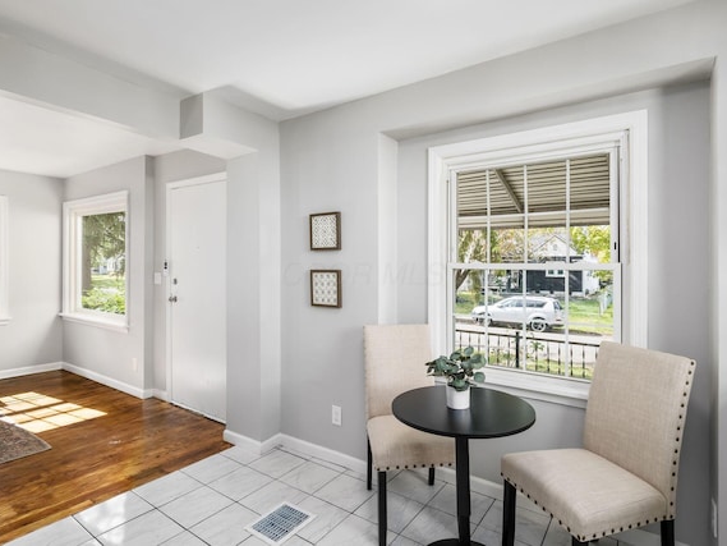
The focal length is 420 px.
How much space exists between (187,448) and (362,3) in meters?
3.13

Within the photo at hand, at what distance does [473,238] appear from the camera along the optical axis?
8.94 ft

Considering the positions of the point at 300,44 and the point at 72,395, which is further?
the point at 72,395

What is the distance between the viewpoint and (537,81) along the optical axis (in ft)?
7.12

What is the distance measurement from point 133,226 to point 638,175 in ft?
14.4

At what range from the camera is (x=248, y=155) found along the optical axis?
10.3ft

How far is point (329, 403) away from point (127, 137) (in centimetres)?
285

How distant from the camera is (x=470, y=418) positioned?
187 cm

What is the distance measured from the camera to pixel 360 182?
111 inches

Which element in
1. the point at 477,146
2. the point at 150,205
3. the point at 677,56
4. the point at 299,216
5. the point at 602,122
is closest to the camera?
the point at 677,56

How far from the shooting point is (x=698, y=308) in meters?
1.99

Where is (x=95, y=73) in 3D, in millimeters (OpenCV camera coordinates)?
(-1523, -1131, 2402)

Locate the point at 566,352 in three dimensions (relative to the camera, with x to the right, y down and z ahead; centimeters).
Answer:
(115, 45, 241)

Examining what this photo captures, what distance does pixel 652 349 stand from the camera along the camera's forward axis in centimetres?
207

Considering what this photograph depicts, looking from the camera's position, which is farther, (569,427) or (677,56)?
(569,427)

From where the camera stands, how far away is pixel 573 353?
239cm

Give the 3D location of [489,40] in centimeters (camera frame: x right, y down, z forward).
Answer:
(63, -116, 211)

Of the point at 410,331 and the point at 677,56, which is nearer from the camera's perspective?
the point at 677,56

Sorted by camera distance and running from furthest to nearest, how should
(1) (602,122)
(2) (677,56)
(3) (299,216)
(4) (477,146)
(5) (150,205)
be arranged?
1. (5) (150,205)
2. (3) (299,216)
3. (4) (477,146)
4. (1) (602,122)
5. (2) (677,56)

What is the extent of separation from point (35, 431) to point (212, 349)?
150 cm

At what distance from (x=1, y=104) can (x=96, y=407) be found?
2.69m

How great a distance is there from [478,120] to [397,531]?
2.32 metres

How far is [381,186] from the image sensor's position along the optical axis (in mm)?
2764
